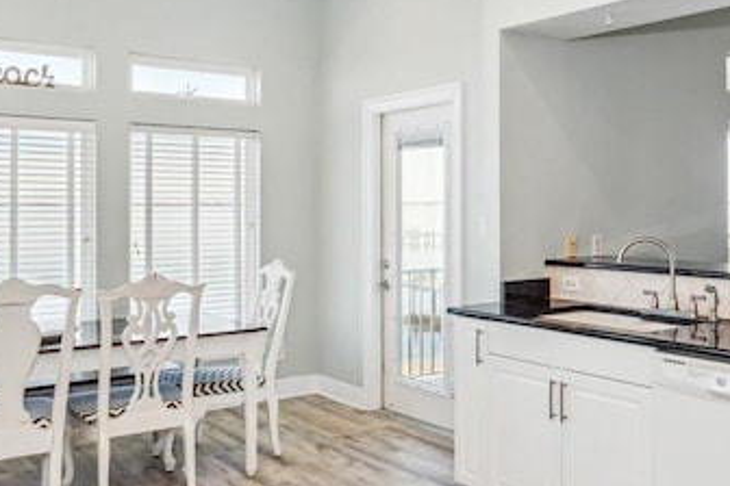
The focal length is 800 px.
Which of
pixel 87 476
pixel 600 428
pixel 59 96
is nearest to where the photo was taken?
pixel 600 428

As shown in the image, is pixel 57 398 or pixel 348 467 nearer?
pixel 57 398

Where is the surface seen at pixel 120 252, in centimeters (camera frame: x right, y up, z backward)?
(-164, -7, -539)

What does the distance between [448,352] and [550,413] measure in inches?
72.3

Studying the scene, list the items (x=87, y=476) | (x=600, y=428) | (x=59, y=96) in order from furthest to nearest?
1. (x=59, y=96)
2. (x=87, y=476)
3. (x=600, y=428)

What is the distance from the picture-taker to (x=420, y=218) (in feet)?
17.9

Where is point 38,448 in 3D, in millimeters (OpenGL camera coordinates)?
(-1468, -924, -3581)

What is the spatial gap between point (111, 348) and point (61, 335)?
12.0 inches

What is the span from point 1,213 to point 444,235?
276cm

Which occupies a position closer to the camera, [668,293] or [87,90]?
[668,293]

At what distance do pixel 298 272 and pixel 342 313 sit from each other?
19.3 inches

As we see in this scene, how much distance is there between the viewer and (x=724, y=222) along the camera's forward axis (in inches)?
230

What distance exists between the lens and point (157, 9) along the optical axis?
5.58m

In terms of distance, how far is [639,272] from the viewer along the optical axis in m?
3.85

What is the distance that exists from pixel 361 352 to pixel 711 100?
10.0 ft

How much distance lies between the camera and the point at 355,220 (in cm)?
593

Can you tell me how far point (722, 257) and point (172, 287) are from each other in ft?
13.3

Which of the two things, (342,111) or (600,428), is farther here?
(342,111)

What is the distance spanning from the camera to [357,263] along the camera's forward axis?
232 inches

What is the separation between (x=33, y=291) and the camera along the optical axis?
3.41 meters

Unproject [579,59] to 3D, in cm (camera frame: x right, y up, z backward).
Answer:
(122, 104, -462)

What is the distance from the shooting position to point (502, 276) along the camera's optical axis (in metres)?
4.20

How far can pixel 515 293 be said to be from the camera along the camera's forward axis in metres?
4.14
